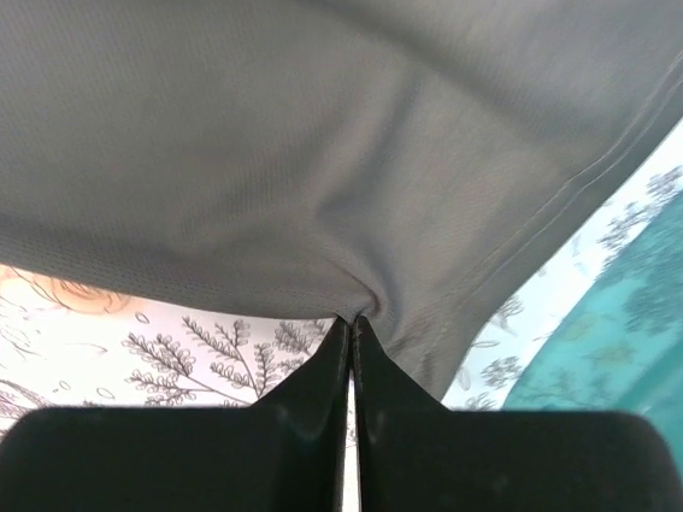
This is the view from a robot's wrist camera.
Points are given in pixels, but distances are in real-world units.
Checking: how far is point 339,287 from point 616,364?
Roughly 132 mm.
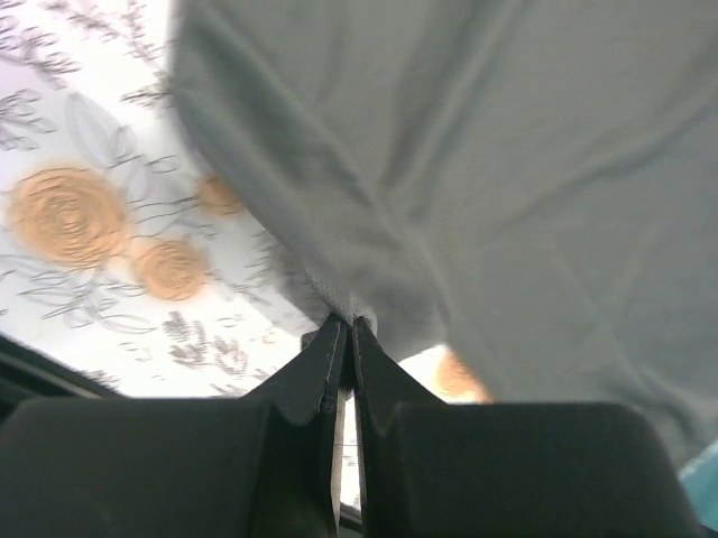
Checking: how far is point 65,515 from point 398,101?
Roughly 188 mm.
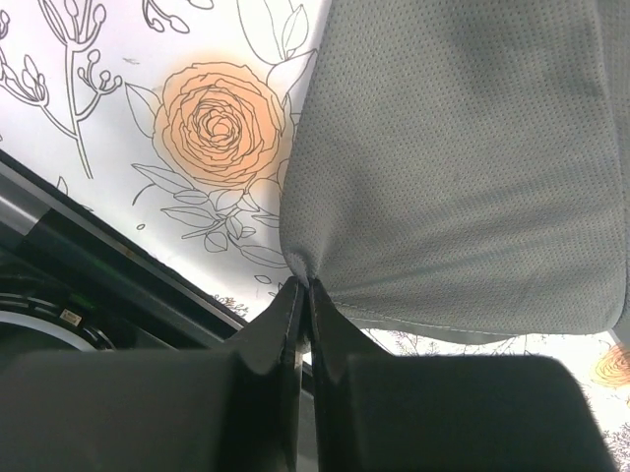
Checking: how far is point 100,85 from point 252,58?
Roughly 43 mm.
